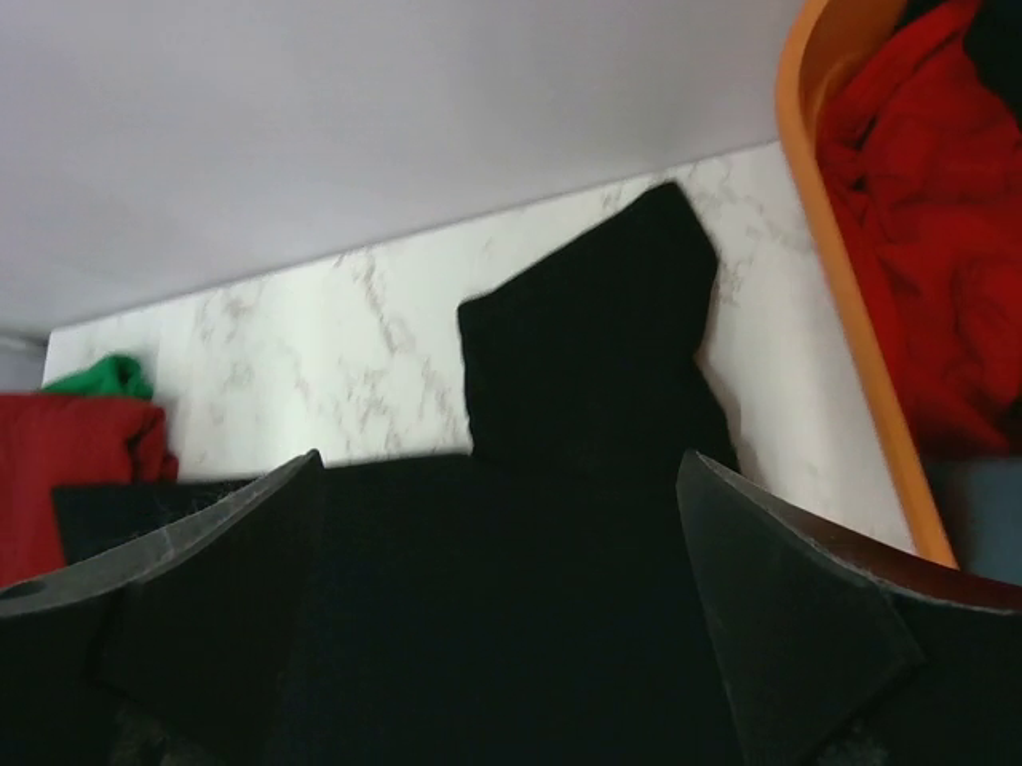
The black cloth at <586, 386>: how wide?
0.176 m.
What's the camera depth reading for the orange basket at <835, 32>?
0.247 m.
